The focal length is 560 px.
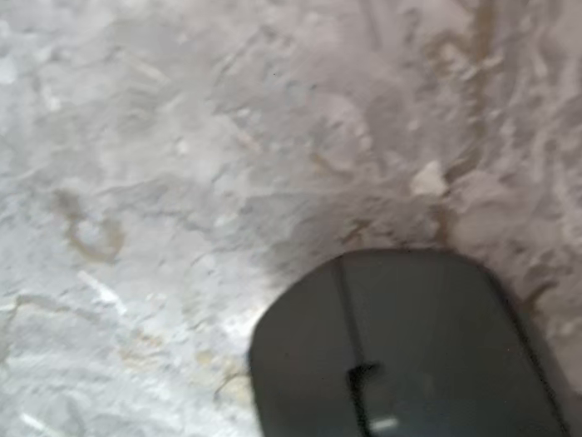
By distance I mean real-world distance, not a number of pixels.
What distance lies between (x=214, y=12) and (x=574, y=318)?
0.081m

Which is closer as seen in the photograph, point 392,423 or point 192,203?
point 392,423

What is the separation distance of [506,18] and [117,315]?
104mm

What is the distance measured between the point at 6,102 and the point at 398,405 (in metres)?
0.097

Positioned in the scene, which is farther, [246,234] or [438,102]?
[246,234]

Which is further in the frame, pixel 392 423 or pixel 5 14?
pixel 5 14

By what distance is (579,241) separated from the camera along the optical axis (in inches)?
3.50

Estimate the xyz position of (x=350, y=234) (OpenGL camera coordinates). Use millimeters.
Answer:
(12, -3, -106)

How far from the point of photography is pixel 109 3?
10.7 centimetres

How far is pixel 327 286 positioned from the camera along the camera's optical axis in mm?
98

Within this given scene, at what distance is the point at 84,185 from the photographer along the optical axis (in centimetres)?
12.7

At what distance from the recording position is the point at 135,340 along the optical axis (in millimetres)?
140

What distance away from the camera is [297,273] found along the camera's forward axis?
11.4cm

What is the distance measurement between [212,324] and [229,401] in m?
0.020

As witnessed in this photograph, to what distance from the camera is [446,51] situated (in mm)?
86

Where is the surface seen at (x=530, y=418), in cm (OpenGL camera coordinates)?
(3.8, -3.0, -8.3)

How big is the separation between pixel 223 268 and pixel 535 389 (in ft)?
0.217

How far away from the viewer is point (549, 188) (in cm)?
8.8

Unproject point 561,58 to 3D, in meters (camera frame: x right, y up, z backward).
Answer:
(0.041, 0.023, -0.080)

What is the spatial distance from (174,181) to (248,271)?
0.073 ft

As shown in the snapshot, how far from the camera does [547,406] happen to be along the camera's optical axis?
8.4 cm
